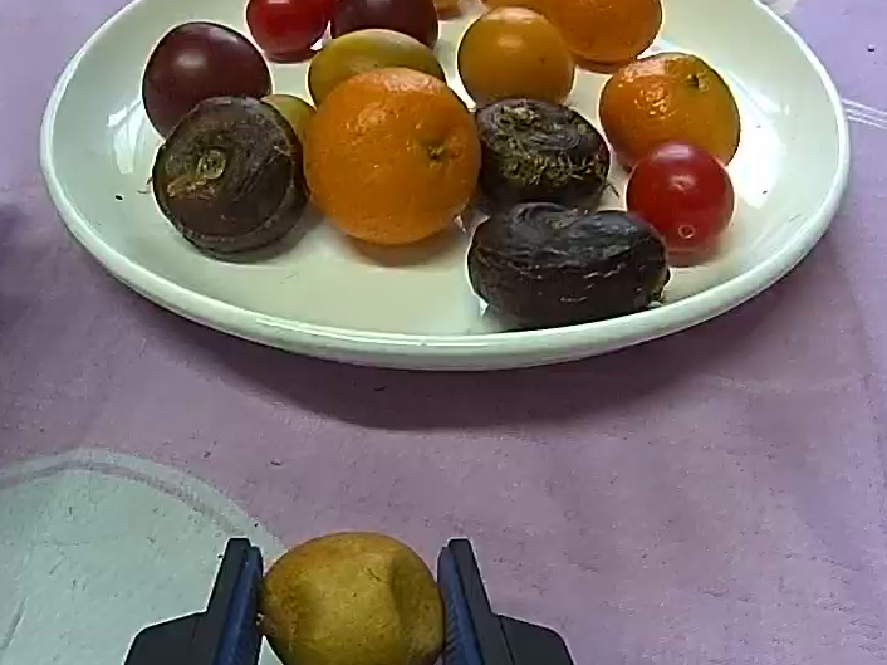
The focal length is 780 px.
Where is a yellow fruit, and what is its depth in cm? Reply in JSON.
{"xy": [349, 602], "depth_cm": 10.3}
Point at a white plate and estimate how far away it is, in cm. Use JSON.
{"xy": [315, 297], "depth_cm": 20.0}
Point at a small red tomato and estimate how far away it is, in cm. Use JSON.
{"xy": [677, 189], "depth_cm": 17.9}
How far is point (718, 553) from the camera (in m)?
0.150
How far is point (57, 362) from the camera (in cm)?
20.5
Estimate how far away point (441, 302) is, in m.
0.194
